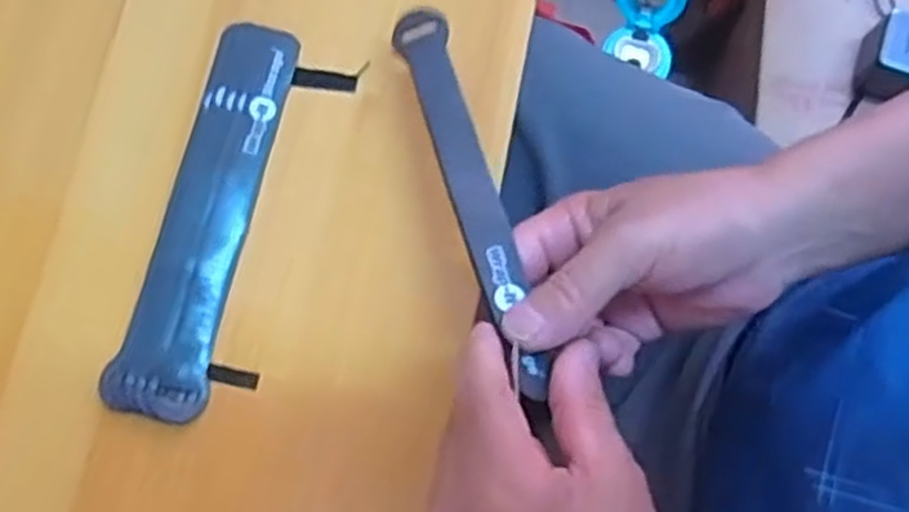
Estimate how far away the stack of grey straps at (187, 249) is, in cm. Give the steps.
Edge pixels: (277, 29), (148, 417)
Actual span ~ 20.3 cm
Span in pixels = sqrt((277 - 148)**2 + (417 - 29)**2) = 409 px
Focal length ~ 880 px
Depth = focal length * actual span / span in pixels = 880 * 20.3 / 409 = 43.7 cm
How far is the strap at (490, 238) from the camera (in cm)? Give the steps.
Edge pixels: (412, 10), (557, 466)
Actual span ~ 20.7 cm
Span in pixels = sqrt((557 - 412)**2 + (466 - 10)**2) = 478 px
Depth = focal length * actual span / span in pixels = 880 * 20.7 / 478 = 38.1 cm
